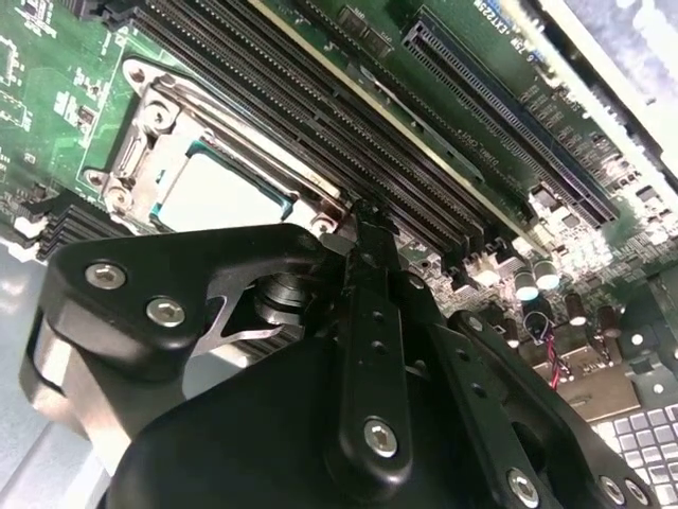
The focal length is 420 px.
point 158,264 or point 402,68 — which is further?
point 402,68

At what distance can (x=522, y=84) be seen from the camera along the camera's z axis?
121 mm

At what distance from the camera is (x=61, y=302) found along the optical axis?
0.066m

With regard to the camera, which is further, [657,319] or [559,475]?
[657,319]

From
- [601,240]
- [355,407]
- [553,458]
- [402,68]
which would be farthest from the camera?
[601,240]

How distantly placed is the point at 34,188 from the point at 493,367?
195 mm

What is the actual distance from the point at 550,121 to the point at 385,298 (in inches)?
3.11

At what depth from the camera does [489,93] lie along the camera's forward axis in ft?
0.373

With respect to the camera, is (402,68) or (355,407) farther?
(402,68)

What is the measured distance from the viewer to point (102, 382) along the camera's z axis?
0.065m

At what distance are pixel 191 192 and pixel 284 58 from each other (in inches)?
2.46

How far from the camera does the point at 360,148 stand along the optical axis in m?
0.140

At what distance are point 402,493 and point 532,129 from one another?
10.2cm

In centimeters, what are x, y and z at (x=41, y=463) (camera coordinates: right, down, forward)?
(-11.7, 8.4, 16.5)

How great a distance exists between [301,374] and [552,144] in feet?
0.332

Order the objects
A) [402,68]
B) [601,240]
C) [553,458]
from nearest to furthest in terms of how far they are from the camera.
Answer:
[553,458] < [402,68] < [601,240]

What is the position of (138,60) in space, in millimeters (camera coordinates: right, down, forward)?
(-63, -61, 132)

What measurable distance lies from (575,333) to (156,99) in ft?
0.604

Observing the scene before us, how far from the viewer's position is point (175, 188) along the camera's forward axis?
15.8cm

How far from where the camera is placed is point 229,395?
0.216ft

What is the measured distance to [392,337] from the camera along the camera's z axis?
85 millimetres

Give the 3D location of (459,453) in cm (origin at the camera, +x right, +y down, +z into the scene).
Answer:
(2.1, 3.4, 7.1)

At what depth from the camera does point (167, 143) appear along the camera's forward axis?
0.146 metres
